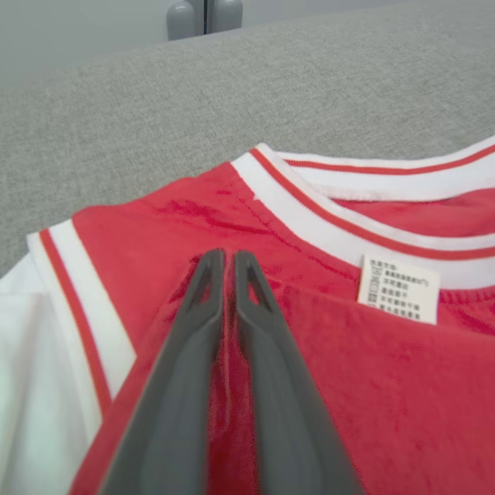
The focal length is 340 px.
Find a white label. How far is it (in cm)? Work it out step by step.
Pixel: (399, 287)
Edge pixels: (360, 280), (438, 298)
Span in the image = √((438 − 360)² + (298 − 280)²) = 80 px
True span ≈ 2.6 cm
Distance = focal length × true span / span in the image = 340 × 2.6 / 80 = 11.1 cm
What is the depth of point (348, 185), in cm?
13.8
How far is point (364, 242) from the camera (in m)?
0.12
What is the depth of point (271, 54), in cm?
19.4
